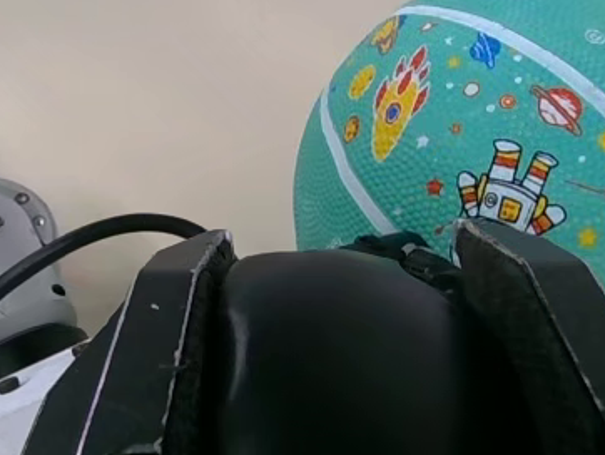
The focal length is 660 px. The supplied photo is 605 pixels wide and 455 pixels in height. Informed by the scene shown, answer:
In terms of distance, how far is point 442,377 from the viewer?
0.070 metres

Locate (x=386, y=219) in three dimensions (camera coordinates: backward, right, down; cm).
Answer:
(-20.0, 2.6, -0.2)

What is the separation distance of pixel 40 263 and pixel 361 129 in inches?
4.31

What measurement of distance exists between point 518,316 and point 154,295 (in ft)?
0.132

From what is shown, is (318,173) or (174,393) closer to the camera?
(174,393)

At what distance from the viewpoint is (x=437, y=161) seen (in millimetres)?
191

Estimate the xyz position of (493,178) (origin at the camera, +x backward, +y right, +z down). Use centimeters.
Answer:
(-18.5, 5.4, -1.4)

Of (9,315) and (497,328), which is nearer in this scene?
(497,328)

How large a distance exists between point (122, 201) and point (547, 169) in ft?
0.826

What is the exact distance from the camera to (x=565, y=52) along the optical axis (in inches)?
7.57

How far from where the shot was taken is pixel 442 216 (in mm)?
191

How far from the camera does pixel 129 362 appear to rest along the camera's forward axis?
0.063 meters

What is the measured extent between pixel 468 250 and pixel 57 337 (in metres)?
0.176

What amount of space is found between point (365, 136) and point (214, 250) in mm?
131

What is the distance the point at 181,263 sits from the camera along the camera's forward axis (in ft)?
0.258

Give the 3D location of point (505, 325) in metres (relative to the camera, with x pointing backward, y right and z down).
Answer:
(-0.076, 0.024, 0.011)

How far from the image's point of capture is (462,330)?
0.255ft

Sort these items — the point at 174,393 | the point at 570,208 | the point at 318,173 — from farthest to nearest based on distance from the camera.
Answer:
the point at 318,173 → the point at 570,208 → the point at 174,393

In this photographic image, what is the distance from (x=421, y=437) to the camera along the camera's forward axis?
0.216ft

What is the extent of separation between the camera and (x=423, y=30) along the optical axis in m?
0.215

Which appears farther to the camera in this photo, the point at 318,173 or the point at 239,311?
the point at 318,173

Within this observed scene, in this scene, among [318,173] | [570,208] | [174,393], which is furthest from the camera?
[318,173]

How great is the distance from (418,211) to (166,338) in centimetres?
13.8
